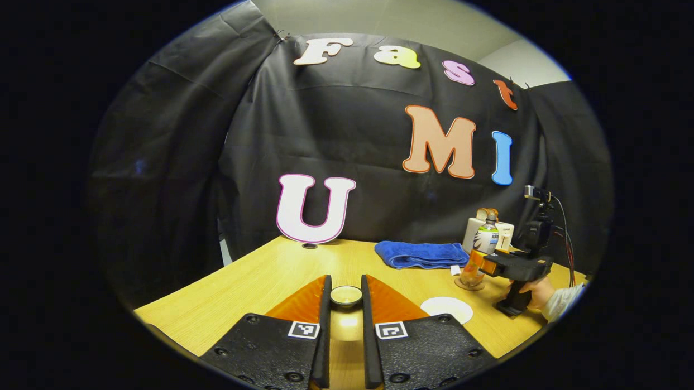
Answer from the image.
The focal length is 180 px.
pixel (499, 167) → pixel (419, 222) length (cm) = 50
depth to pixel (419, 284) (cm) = 35
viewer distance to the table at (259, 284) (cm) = 28
